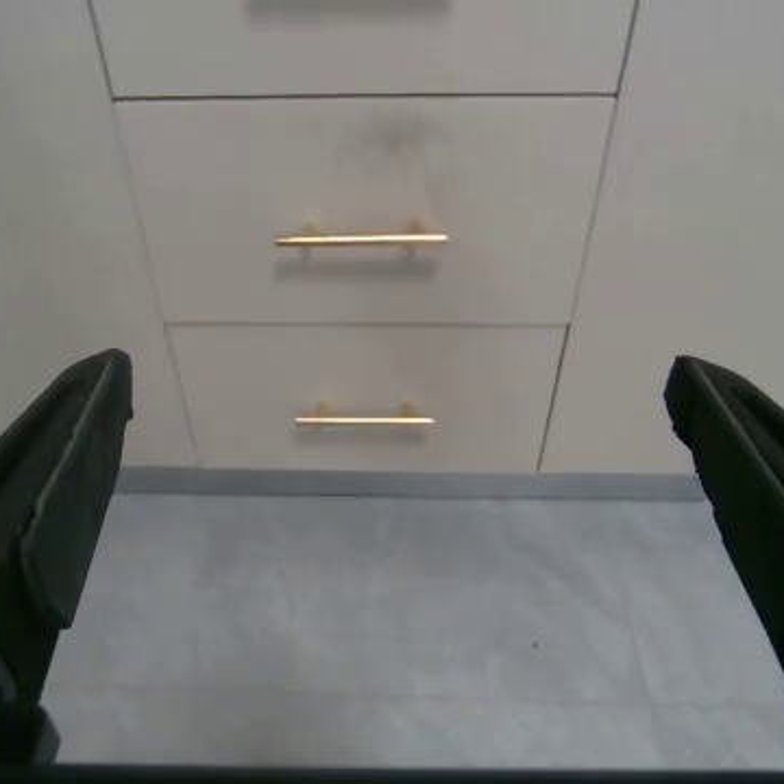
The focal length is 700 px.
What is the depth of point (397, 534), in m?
0.87
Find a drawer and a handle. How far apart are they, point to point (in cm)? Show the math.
Drawer: pixel (464, 377), depth ≈ 71.3 cm
Handle: pixel (314, 421), depth ≈ 74.4 cm
Offset in the image plane ≈ 16.0 cm
Depth offset = 74.4 - 71.3 = 3.1 cm
Distance = √(offset in the image plane² + depth offset²) = √(16.0² + 3.1²) = 16.3 cm
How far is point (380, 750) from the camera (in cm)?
69.2
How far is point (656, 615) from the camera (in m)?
0.78
